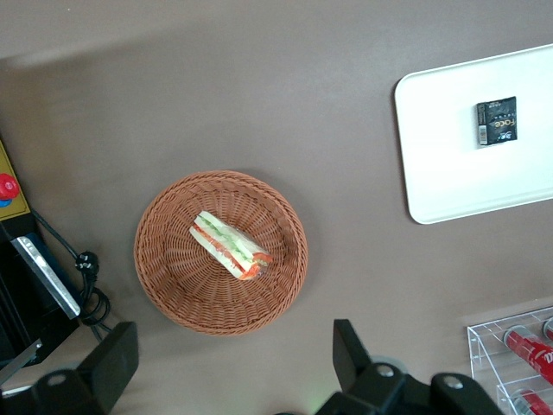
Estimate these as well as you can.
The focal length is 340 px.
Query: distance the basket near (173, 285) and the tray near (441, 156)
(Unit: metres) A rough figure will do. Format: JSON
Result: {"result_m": 0.54}
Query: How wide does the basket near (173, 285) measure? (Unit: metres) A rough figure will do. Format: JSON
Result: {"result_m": 0.29}
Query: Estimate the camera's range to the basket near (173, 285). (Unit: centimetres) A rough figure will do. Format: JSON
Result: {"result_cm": 62}
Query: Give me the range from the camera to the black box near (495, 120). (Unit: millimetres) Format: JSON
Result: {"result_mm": 558}
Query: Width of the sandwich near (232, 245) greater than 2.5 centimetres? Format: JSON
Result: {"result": true}
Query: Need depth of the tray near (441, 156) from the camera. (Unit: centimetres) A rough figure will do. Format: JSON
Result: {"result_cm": 60}
